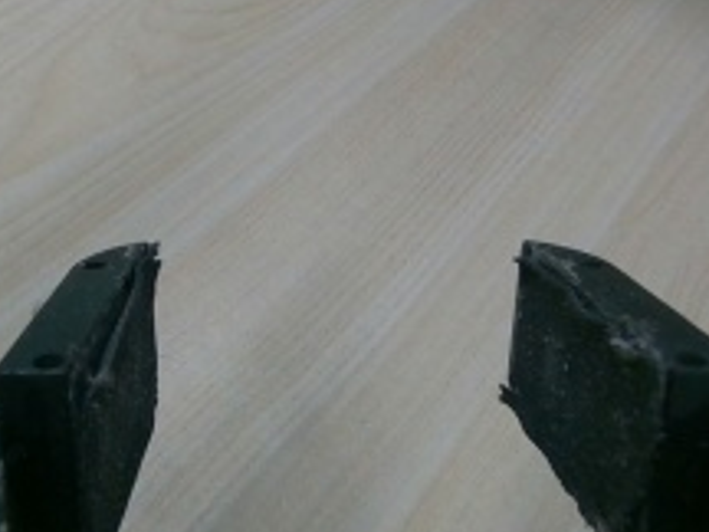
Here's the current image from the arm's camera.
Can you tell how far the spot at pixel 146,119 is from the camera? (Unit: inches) I'd estimate 7.9 inches.
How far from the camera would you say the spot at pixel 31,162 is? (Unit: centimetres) About 18.4 centimetres from the camera.
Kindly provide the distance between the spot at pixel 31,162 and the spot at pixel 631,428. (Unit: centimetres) Roughly 16.4 centimetres.
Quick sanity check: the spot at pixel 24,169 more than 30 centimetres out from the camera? no
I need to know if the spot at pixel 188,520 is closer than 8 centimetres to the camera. no
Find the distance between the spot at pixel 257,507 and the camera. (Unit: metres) Its depth is about 0.149 metres.
